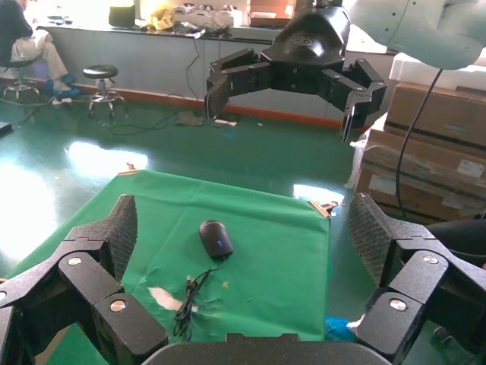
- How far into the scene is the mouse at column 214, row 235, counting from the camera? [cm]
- 70.9 centimeters
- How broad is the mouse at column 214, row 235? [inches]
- 2.3 inches
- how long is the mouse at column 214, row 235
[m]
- 0.089 meters
